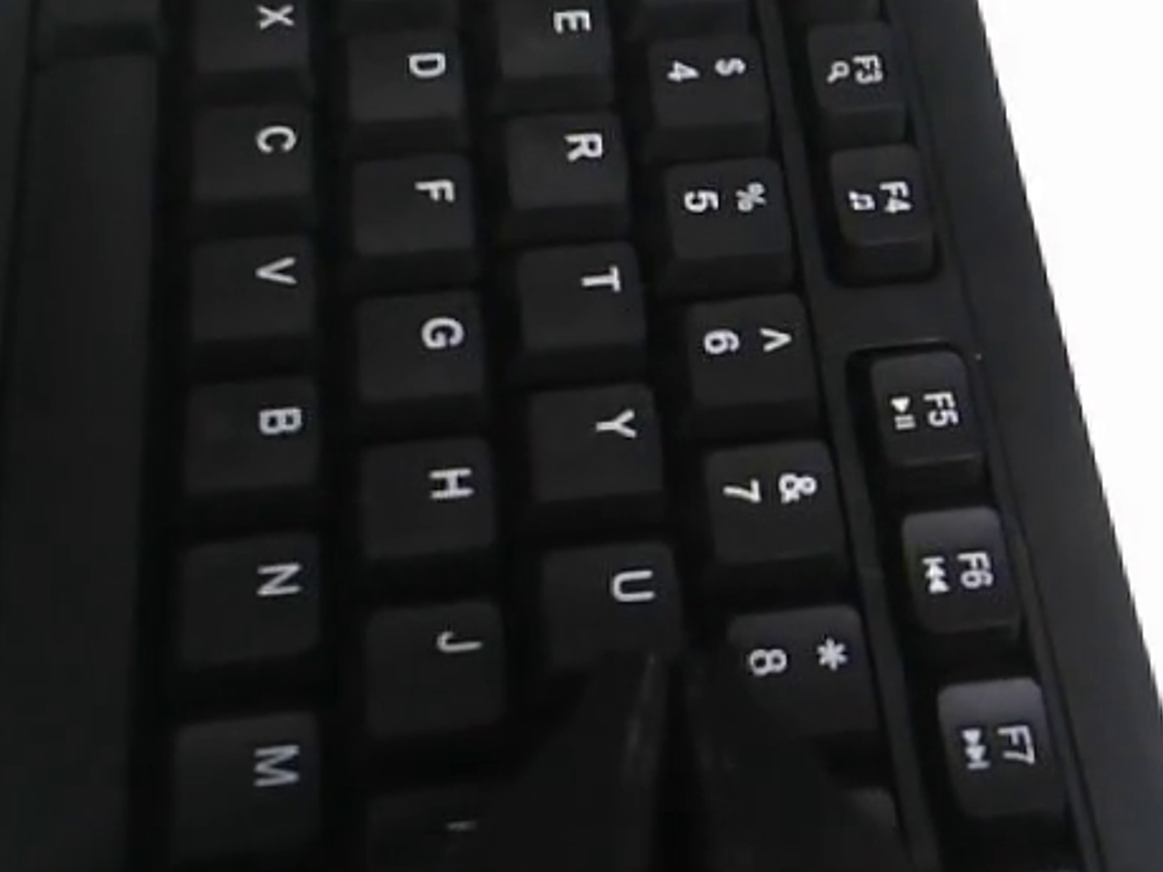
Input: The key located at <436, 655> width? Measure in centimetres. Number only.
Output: 1.5
